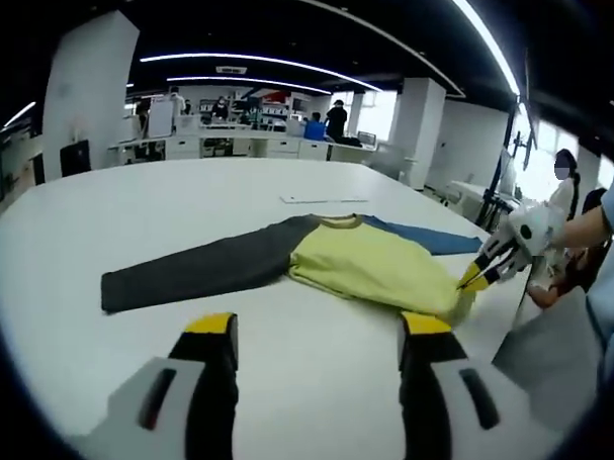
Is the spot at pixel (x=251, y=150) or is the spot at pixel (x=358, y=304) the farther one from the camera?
The spot at pixel (x=251, y=150)

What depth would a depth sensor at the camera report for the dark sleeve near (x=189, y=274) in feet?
0.9 feet

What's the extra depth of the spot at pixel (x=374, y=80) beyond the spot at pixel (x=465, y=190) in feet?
8.9 feet

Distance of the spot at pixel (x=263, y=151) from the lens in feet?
7.8 feet

